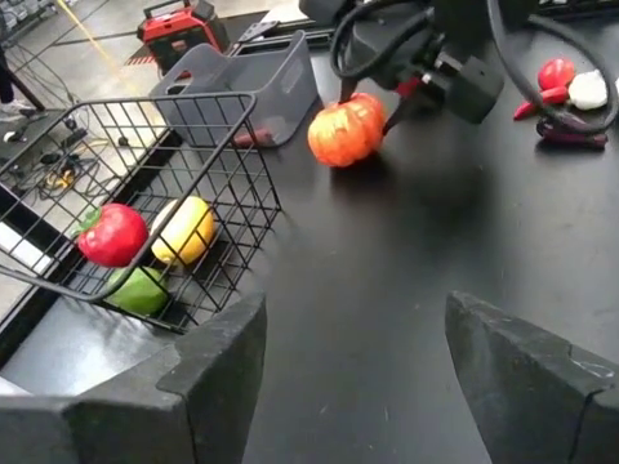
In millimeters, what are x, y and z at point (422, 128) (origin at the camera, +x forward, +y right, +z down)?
(458, 125, -114)

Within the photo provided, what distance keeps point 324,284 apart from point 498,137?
0.748ft

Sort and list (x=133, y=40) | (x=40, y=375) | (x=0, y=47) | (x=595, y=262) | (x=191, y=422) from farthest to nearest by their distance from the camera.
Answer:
1. (x=133, y=40)
2. (x=0, y=47)
3. (x=40, y=375)
4. (x=595, y=262)
5. (x=191, y=422)

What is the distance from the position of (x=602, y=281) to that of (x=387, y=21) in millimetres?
241

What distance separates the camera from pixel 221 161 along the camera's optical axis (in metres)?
0.542

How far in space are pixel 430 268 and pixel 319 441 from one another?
15.7 cm

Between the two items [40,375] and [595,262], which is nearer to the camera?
[595,262]

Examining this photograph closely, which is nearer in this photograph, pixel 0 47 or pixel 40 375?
pixel 40 375

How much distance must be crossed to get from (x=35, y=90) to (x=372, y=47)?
4.271 m

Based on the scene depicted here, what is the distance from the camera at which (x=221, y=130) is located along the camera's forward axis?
0.544 metres

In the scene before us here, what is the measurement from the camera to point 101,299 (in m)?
0.266

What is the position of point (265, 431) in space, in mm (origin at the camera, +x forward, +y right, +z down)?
(302, -32, 145)

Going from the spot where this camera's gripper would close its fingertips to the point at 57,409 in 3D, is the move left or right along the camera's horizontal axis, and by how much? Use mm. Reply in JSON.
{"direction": "left", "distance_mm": 34}

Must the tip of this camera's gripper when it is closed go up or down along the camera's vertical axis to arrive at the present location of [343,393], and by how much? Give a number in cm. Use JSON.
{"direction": "down", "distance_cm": 9.7}

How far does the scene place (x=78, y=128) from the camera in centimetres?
308.0

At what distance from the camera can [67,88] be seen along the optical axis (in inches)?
140.31

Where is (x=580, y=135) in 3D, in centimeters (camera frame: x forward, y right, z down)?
(36.1, 24.0, -8.5)

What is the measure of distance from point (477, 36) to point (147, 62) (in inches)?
146.68

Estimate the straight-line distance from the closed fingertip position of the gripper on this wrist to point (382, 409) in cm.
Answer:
20.5

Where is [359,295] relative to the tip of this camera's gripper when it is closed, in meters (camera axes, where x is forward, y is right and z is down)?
(0.239, 0.029, 0.033)

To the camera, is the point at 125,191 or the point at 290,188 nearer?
the point at 290,188

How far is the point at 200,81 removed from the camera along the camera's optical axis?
0.626 m

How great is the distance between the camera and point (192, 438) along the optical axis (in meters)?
0.061

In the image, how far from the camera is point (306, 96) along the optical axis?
0.544 m

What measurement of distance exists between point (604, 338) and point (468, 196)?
0.521 feet

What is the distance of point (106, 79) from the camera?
11.614 feet

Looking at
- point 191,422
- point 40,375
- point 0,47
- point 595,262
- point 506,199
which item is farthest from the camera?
point 0,47
